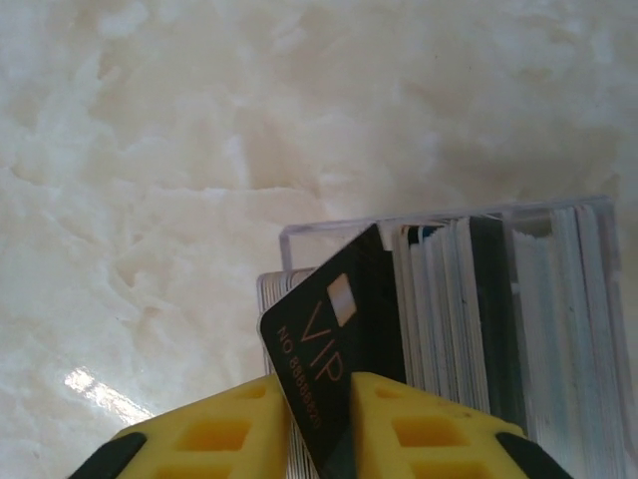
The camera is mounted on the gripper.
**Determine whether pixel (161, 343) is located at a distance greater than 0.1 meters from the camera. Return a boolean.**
True

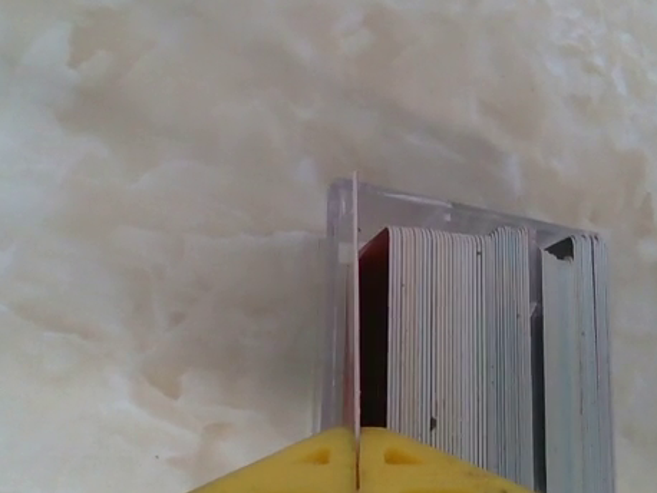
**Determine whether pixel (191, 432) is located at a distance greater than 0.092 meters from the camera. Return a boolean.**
True

